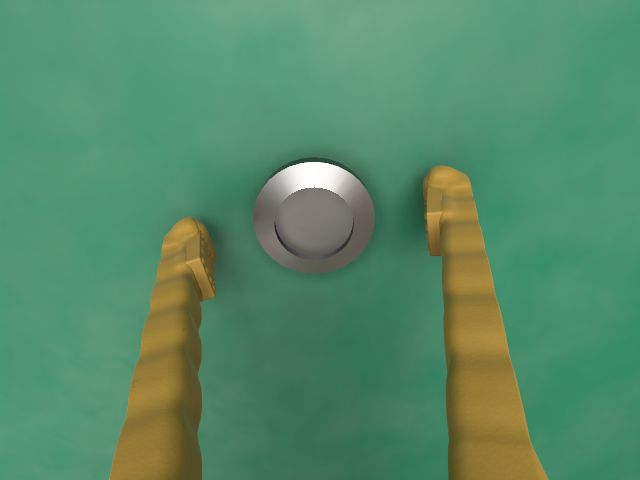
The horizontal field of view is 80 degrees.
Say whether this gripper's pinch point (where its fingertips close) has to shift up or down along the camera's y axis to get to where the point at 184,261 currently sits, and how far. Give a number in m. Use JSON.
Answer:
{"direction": "down", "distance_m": 0.018}

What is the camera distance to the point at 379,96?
0.518 ft

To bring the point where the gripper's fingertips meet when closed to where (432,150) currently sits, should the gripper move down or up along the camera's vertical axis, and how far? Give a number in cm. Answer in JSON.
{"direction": "up", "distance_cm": 2.9}

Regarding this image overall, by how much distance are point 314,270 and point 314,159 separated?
2.12 inches

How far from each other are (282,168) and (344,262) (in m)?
0.054

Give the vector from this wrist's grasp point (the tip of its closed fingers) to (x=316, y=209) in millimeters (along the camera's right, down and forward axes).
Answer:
(1, -3, -2)

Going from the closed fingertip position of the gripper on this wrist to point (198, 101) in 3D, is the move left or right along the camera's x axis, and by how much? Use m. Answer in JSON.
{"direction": "left", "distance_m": 0.049}

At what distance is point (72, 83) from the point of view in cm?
15.4

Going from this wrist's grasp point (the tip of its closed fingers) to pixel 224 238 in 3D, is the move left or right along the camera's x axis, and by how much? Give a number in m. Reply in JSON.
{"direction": "left", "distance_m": 0.045}

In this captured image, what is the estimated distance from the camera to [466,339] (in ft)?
0.256

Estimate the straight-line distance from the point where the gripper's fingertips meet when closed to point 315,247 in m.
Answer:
0.016

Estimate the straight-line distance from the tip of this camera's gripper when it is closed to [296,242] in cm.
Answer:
1.6

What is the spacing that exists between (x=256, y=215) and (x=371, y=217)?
5.2cm

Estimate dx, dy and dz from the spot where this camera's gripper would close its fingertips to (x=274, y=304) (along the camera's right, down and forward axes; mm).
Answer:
(-22, 46, 31)

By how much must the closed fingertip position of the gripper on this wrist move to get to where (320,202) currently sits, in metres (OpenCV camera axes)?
(0.002, -0.006, -0.003)

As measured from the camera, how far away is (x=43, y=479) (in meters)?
0.270

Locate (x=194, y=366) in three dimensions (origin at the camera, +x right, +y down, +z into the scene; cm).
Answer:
(-3.4, 3.4, 10.2)

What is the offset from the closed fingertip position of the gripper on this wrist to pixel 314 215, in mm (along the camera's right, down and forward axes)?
(0, -1, 0)

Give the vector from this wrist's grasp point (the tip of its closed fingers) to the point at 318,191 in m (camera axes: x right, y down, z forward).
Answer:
(0.001, -0.011, -0.005)

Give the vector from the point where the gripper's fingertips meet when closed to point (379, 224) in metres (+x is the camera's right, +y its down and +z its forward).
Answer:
(0.031, 0.003, 0.011)
